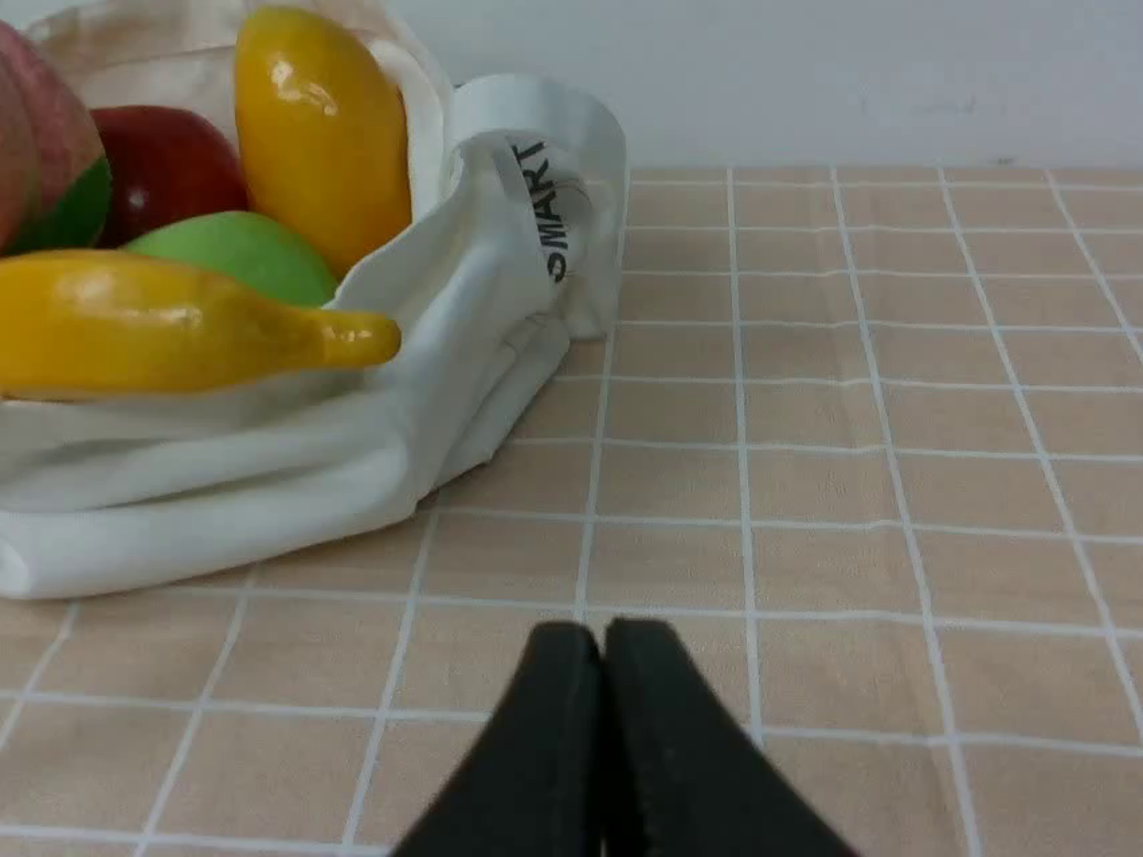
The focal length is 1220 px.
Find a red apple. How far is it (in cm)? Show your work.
Location: (168, 149)
Edges: (112, 177), (241, 170)
Apparent size = √((241 - 112)² + (177 - 170)²) = 129 px
Real size ≈ 4.2 cm
Distance from the camera = focal length · real size / apparent size = 1220 · 4.2 / 129 = 39.7 cm
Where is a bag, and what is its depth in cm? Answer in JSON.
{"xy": [79, 499], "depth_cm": 33.2}
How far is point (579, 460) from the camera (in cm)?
41.1
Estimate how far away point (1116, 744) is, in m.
0.309
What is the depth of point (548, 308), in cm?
41.7
